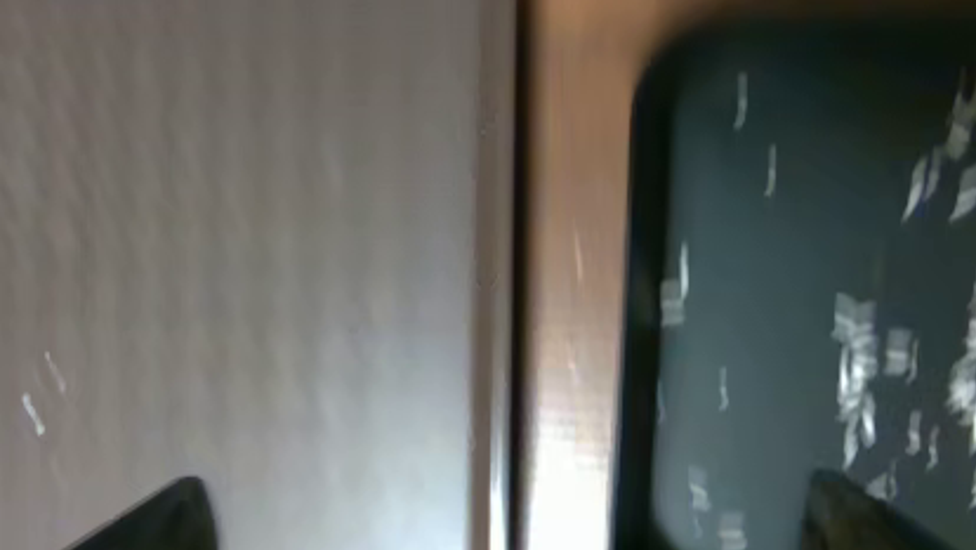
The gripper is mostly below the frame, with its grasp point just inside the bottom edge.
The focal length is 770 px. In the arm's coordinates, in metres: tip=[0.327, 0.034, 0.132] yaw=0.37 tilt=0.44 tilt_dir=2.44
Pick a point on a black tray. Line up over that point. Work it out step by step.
Black tray: pixel (854, 79)
Going straight down, the gripper lands at: (597, 352)
Gap right in the picture ≈ 0.071 m
Gap up in the picture ≈ 0.080 m
Picture right, in the arm's axes = (cos(yaw), sin(yaw)) = (cos(0.37), sin(0.37)) = (0.932, 0.362)
Picture up, in the arm's axes = (-sin(yaw), cos(yaw)) = (-0.362, 0.932)
Move = gap right × picture right + gap up × picture up = 0.071 × (0.932, 0.362) + 0.080 × (-0.362, 0.932) = (0.037, 0.100) m
Target = tip + move = (0.327, 0.034) + (0.037, 0.100) = (0.364, 0.134) m
Distance to move = √(0.037² + 0.100²) = 0.107 m
Lined up before moving (within 0.02 m)? 0.107 ≥ 0.02, so no
